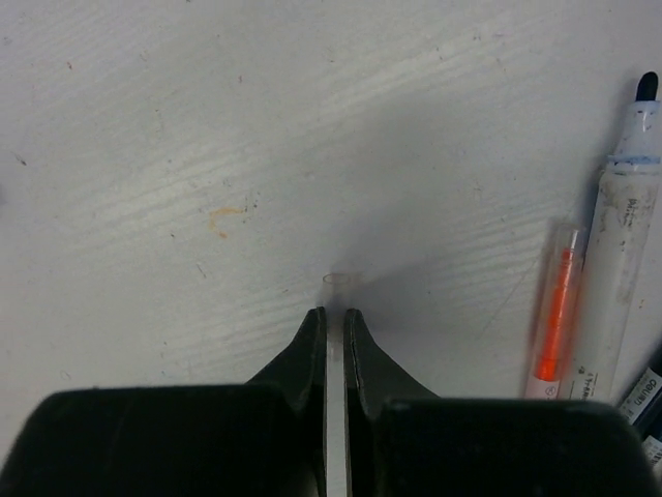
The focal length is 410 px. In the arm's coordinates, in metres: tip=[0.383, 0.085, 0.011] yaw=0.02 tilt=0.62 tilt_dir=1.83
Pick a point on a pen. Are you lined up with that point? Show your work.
Pen: at (557, 304)
Where the gripper would land, going straight down: (335, 303)
Offset right in the picture ~ 0.075 m
Offset up in the picture ~ 0.005 m
Picture right, in the arm's axes = (cos(yaw), sin(yaw)) = (cos(0.02), sin(0.02)) = (1.000, 0.020)
Picture up, in the arm's axes = (-sin(yaw), cos(yaw)) = (-0.020, 1.000)
Move = offset right * picture right + offset up * picture up = 0.075 * (1.000, 0.020) + 0.005 * (-0.020, 1.000) = (0.075, 0.007) m
Goal = tip + move = (0.383, 0.085) + (0.075, 0.007) = (0.458, 0.092) m
Distance to move = sqrt(0.075**2 + 0.007**2) = 0.075 m
Lined up (within 0.02 m)? 0.075 >= 0.02, so no
